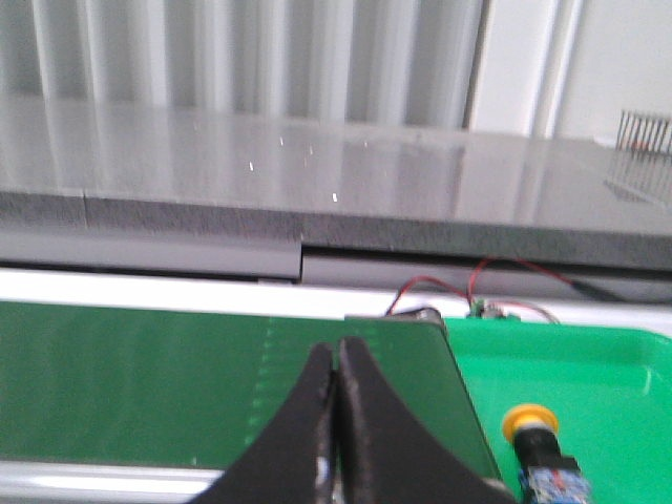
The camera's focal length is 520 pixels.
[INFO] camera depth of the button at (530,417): 364 mm.
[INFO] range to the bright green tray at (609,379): 459 mm.
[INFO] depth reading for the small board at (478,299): 585 mm.
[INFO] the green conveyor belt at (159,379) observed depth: 313 mm.
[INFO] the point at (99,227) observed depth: 545 mm.
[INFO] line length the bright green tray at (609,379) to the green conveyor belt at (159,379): 379 mm.
